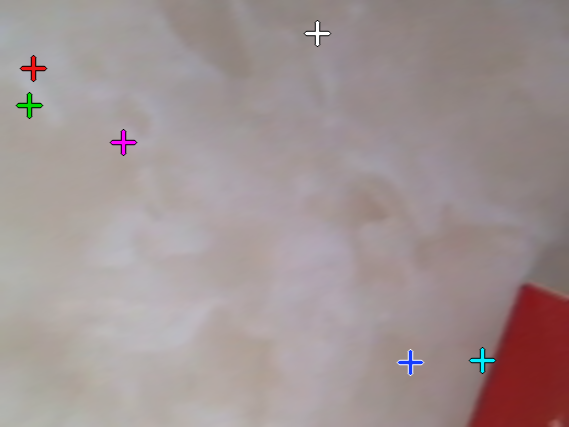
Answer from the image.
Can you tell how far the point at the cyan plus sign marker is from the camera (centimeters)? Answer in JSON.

{"result_cm": 25.1}

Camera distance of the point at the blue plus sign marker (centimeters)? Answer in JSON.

{"result_cm": 24.7}

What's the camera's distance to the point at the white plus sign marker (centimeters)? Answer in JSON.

{"result_cm": 23.1}

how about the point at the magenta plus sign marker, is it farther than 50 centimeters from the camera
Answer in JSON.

{"result": false}

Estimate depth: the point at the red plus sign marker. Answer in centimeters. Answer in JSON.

{"result_cm": 22.0}

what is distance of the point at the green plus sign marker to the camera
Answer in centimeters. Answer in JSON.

{"result_cm": 22.1}

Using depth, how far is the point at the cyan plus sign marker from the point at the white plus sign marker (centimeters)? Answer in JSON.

{"result_cm": 10.6}

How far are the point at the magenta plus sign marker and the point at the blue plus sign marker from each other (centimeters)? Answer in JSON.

{"result_cm": 10.1}

